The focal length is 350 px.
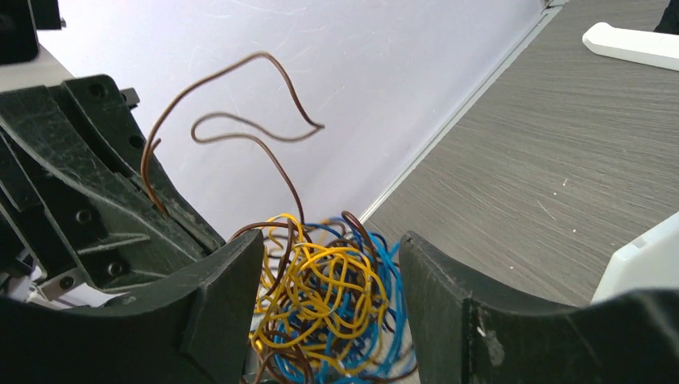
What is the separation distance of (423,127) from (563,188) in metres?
0.35

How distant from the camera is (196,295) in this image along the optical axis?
0.08 meters

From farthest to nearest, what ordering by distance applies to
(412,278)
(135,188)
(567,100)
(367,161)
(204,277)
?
(367,161), (567,100), (135,188), (412,278), (204,277)

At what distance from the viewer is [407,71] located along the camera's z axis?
0.65 metres

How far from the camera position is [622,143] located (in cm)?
38.3

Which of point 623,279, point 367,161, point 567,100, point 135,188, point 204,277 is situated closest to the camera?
point 204,277

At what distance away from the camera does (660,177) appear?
33.6 cm

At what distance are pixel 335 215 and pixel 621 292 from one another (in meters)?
0.50

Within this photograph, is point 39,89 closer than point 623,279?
Yes

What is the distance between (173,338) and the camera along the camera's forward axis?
67mm

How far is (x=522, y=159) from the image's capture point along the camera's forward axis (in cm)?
46.5

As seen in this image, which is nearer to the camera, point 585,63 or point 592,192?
point 592,192

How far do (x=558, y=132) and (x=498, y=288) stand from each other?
45.2 cm

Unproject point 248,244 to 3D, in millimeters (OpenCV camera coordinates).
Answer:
(-33, 19, 125)

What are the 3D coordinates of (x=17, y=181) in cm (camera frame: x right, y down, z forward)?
(-14.3, -0.5, 15.2)

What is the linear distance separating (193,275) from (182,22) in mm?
528

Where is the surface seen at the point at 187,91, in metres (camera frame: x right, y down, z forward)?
(-0.234, -0.155, 0.533)

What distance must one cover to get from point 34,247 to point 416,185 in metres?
0.51

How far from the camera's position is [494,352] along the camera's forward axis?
6.1 centimetres

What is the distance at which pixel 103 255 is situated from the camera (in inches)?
6.53

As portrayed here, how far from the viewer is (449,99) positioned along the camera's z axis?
70.6 cm

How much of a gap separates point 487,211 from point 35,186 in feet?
1.46

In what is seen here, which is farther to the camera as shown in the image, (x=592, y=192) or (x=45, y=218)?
(x=592, y=192)
